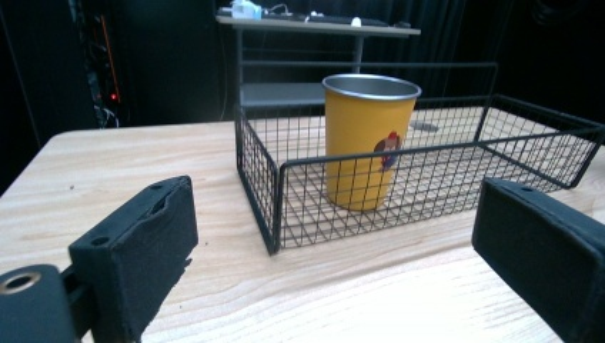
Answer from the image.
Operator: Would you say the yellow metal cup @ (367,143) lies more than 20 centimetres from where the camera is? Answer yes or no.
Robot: yes
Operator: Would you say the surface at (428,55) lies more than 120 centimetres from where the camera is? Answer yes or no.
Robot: yes
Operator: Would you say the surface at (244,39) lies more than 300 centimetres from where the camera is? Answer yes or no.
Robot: no
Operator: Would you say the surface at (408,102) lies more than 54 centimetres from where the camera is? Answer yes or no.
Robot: no
